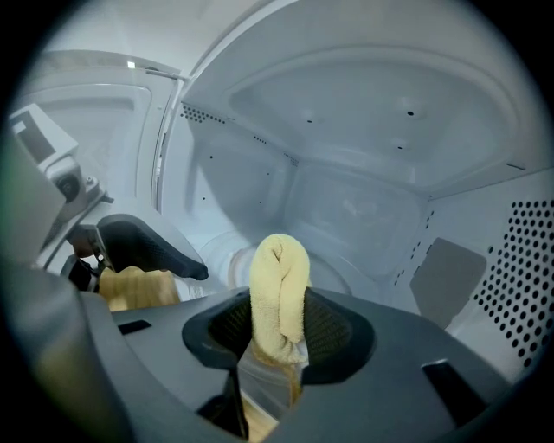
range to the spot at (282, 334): 8 cm
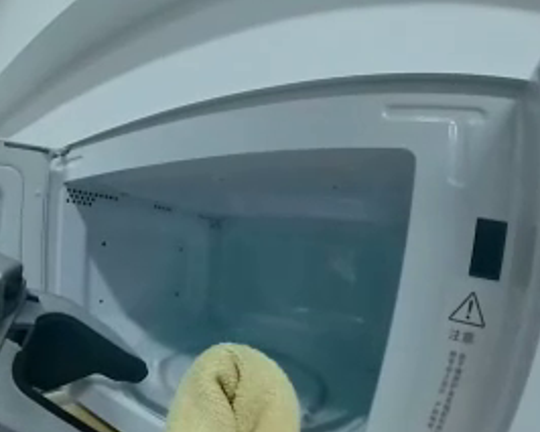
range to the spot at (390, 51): 46 cm
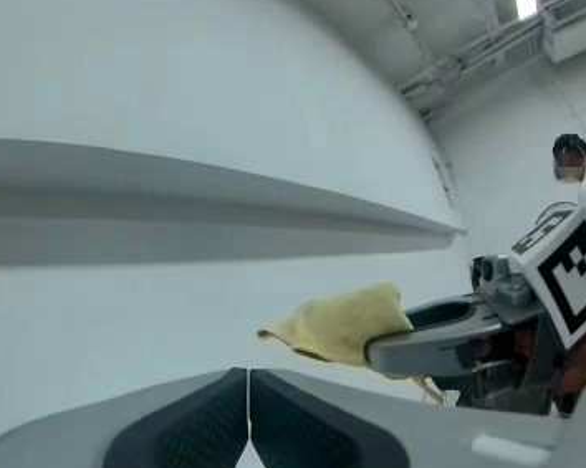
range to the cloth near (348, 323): 20 cm
